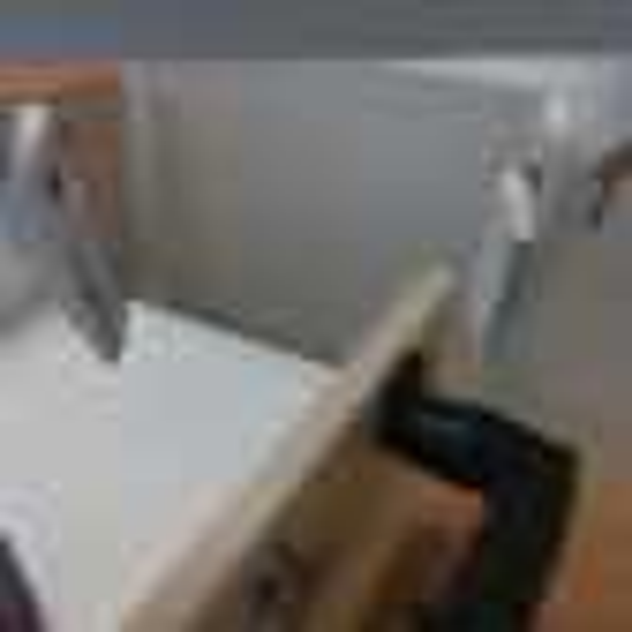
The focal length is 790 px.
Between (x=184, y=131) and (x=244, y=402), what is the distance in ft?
0.665

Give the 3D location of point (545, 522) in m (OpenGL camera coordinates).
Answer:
(0.075, -0.070, -0.268)

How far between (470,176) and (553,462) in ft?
0.719

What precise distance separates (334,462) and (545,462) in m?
0.078

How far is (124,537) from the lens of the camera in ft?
1.370

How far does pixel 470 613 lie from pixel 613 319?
272 millimetres

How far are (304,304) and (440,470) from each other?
284mm

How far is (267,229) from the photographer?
0.564m

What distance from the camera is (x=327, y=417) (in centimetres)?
27.4

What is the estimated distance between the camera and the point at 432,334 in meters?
0.341

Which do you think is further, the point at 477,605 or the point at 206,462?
the point at 206,462

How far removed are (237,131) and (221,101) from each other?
22mm

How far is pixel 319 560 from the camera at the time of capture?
30.3 centimetres

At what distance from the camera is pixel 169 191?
0.601 m

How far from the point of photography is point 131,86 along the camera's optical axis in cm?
57.0

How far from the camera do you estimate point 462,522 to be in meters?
0.471

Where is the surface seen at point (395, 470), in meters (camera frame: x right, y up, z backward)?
(0.033, -0.071, -0.365)

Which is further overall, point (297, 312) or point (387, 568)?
point (297, 312)

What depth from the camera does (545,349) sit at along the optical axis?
19.52 inches

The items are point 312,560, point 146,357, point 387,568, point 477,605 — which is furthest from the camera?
point 146,357

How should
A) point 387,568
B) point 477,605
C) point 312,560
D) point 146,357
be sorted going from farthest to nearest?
1. point 146,357
2. point 387,568
3. point 312,560
4. point 477,605

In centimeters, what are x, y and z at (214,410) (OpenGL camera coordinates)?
(-6.9, -5.9, -50.3)

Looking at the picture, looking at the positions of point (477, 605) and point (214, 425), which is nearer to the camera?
point (477, 605)
